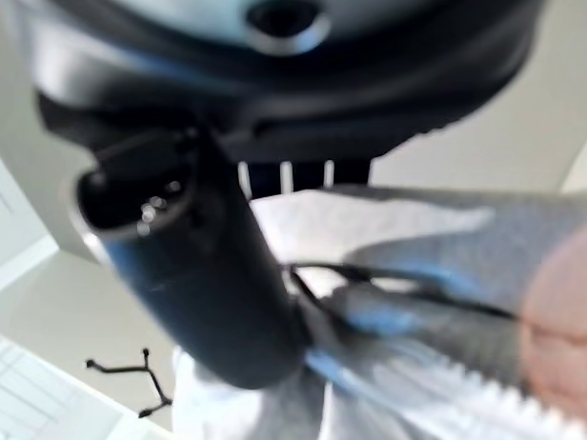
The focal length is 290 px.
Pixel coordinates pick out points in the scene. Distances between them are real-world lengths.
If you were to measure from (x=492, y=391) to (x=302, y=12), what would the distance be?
91 millimetres

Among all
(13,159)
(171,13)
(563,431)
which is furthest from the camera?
(13,159)

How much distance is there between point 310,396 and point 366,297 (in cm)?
4.0

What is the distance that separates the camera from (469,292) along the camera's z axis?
0.255 ft

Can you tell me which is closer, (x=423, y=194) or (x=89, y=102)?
(x=89, y=102)

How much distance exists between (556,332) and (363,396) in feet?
0.17

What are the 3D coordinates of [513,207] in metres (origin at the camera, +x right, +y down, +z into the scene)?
(0.058, -0.003, 0.076)

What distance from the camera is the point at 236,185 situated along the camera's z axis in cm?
6.1

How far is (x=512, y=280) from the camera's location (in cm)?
7.5

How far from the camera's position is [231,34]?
4.5 cm

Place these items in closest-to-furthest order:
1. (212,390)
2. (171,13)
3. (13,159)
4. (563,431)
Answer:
(171,13), (563,431), (212,390), (13,159)

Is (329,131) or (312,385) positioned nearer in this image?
(329,131)

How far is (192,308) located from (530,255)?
0.08 meters

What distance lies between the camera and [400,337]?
0.268 ft

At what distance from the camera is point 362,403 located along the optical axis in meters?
0.08

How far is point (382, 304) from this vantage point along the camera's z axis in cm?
8.4

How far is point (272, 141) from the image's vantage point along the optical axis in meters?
0.07

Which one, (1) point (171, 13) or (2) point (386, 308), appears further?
(2) point (386, 308)

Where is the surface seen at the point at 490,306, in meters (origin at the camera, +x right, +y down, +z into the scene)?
(0.054, 0.024, 0.077)

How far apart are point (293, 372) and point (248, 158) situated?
66mm

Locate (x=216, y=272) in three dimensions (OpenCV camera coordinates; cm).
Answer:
(-1.6, 1.1, 5.9)

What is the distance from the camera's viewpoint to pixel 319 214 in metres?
0.09
